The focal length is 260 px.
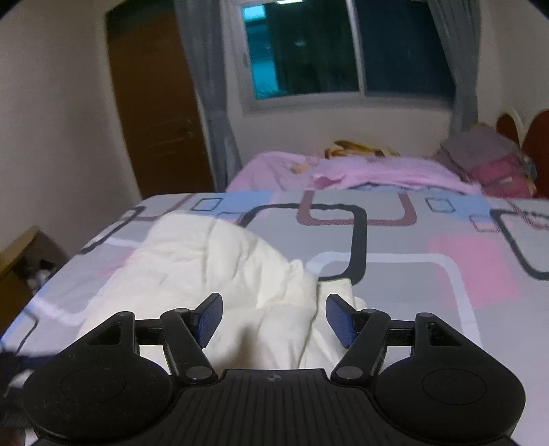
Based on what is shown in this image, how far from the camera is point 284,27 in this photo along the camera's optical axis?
139.6 centimetres

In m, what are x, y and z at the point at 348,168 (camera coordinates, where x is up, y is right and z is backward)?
(0.214, 0.226, -0.760)

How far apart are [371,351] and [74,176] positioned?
229.1 centimetres

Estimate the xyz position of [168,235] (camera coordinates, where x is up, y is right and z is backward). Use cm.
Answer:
(0.2, -11.6, -26.1)

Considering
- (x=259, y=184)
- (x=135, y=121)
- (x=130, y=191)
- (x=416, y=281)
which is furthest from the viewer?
(x=130, y=191)

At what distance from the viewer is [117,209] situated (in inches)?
81.72

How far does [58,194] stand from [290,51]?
6.705 ft

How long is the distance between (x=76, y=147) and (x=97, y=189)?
1.433ft

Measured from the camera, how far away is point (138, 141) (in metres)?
1.952

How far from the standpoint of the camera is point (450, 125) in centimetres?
146.4

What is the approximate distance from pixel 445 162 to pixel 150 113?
2271 mm

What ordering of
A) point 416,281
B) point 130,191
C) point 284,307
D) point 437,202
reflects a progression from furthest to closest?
point 130,191 → point 437,202 → point 416,281 → point 284,307

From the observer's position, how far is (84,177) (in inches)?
65.71

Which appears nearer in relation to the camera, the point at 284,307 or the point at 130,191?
the point at 284,307

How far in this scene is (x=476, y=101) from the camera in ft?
4.139

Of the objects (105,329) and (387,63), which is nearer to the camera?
(105,329)

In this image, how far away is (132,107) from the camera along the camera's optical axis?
1.784 meters

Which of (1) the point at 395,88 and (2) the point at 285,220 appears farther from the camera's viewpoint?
(1) the point at 395,88

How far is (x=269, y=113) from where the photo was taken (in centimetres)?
171.7

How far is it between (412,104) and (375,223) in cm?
161.5

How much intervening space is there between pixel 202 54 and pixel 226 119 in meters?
0.533

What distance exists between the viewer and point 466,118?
1345 millimetres

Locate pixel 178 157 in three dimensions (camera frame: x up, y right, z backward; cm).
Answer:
(66.9, -81.7, -197.0)
